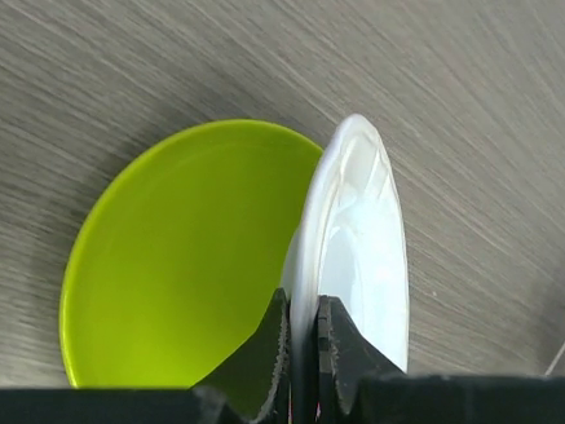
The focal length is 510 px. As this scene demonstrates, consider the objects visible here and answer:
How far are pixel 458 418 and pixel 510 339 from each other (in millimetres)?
396

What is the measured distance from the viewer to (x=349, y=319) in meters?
0.12

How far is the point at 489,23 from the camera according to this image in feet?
1.10

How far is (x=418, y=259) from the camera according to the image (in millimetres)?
307

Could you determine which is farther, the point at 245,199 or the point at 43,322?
the point at 245,199

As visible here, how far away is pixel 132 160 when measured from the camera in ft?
0.66

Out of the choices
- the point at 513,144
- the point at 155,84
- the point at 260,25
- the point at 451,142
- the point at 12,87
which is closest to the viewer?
the point at 12,87

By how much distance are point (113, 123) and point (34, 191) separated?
0.123 feet

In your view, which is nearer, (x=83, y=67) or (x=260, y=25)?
(x=83, y=67)

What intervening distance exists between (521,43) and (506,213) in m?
0.12

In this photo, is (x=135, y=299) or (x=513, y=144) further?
(x=513, y=144)

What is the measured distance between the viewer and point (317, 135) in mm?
254

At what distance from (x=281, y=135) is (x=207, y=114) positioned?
3.2 cm

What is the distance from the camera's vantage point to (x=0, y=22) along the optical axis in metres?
0.17

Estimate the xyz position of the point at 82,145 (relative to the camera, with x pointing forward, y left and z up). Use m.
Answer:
(0.190, 0.072, 0.024)

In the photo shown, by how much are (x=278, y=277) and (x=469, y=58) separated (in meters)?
0.20

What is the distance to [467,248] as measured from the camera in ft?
1.10

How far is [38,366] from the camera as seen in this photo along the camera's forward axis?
185 mm

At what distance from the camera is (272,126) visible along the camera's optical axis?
219 mm

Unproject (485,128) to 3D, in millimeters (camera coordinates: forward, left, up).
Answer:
(340, -138, 57)

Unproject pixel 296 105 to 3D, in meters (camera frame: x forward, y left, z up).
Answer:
(0.246, -0.007, 0.050)

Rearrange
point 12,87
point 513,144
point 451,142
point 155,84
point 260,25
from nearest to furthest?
1. point 12,87
2. point 155,84
3. point 260,25
4. point 451,142
5. point 513,144

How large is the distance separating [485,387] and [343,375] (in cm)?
5.4
